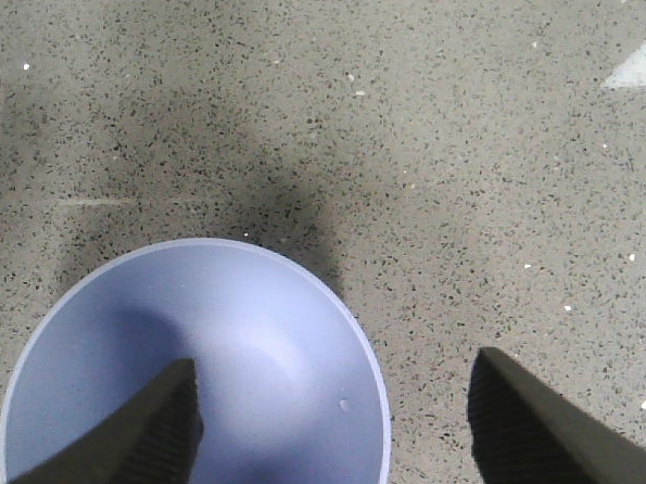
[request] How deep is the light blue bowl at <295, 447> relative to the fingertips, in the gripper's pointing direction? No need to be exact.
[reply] ~10 cm
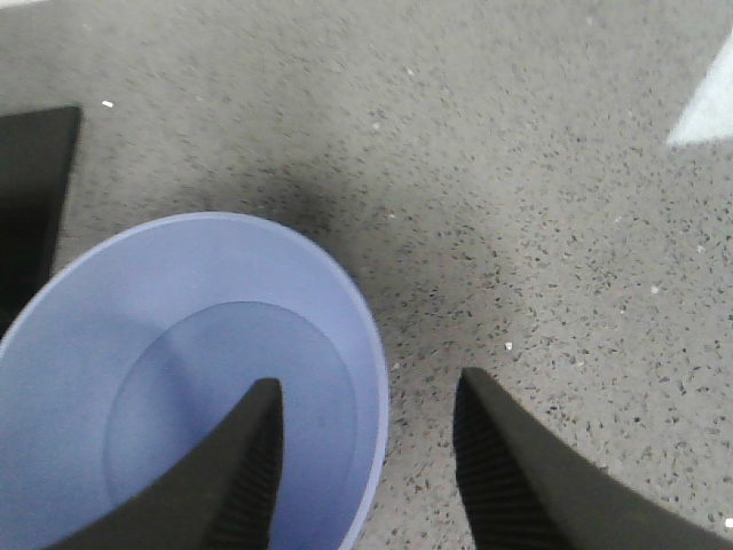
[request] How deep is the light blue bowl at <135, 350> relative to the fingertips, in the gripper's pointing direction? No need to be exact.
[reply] ~13 cm
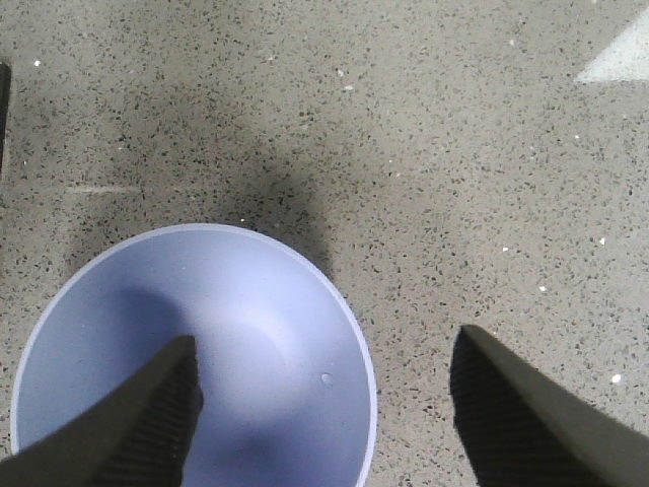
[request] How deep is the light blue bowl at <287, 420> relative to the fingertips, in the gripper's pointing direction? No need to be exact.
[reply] ~10 cm
